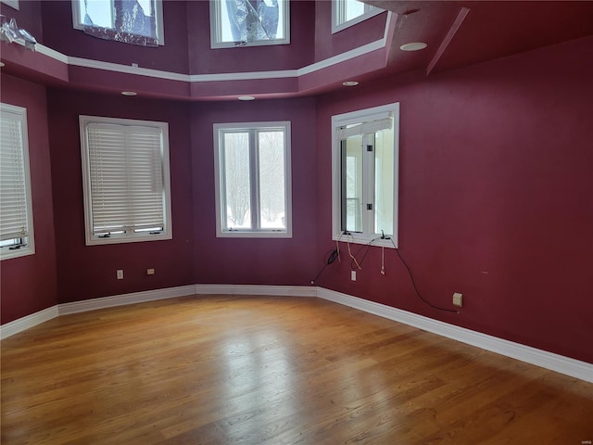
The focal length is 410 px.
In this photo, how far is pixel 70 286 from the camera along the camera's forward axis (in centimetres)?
457

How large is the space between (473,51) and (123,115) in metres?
3.73

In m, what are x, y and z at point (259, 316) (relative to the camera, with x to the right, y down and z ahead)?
(-0.39, 1.00, 4.32)

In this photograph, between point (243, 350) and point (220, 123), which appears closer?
point (243, 350)

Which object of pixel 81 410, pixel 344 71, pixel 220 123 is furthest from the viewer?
pixel 220 123

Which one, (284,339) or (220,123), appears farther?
(220,123)

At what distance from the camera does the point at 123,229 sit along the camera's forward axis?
4797 millimetres

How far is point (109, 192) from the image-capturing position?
469 cm

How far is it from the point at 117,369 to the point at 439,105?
11.5 ft

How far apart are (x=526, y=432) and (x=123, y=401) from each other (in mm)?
2445

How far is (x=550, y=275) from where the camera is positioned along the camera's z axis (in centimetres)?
300

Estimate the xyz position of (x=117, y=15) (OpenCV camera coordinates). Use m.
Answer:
(-1.97, -2.28, 4.46)

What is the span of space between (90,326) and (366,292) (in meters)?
2.91

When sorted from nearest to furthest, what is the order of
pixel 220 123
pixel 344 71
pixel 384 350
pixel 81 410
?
pixel 81 410 < pixel 384 350 < pixel 344 71 < pixel 220 123

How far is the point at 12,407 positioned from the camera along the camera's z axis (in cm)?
257

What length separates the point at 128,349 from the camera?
3488 mm

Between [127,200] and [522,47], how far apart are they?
4.21 metres

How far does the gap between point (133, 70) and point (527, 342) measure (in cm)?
455

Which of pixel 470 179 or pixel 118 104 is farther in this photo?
pixel 118 104

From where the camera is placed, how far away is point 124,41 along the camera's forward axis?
4484 millimetres

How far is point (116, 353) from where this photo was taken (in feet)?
11.2

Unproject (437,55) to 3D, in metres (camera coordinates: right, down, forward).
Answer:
(1.12, -1.33, 3.21)

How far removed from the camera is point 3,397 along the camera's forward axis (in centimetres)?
270
